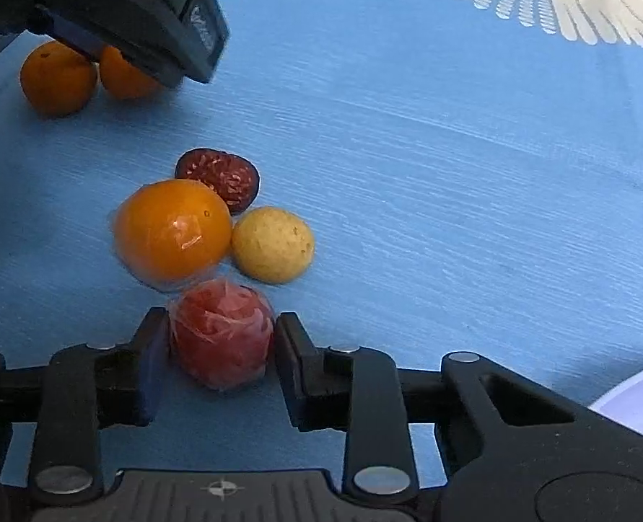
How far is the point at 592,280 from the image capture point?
0.201 metres

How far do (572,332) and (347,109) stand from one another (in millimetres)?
141

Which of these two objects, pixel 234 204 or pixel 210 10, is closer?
pixel 210 10

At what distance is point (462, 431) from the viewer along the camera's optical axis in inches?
3.22

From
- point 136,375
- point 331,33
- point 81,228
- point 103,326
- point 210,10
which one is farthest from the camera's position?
point 331,33

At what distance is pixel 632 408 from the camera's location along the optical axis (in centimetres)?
15.3

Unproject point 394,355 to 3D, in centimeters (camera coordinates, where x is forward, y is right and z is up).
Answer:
(18.3, 2.5, -3.3)

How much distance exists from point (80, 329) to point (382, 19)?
0.234m

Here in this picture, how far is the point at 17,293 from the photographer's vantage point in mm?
181

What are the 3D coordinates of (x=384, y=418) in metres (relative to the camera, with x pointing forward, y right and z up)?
(0.079, 0.010, -0.024)

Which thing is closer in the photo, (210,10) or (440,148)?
(210,10)

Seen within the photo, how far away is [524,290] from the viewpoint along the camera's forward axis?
198 mm

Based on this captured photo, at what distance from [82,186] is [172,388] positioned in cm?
10.0

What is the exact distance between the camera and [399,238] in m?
0.208

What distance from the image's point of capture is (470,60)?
0.887ft

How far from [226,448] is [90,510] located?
0.112 meters

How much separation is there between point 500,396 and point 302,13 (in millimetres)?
265

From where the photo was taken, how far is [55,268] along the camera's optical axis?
0.618ft

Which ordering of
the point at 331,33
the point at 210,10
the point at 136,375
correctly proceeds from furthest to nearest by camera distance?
the point at 331,33 > the point at 210,10 > the point at 136,375

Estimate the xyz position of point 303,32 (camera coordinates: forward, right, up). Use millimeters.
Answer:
(279, -7, 125)

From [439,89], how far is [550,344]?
0.138 metres

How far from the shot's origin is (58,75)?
8.60 inches

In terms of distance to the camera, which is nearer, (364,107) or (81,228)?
(81,228)
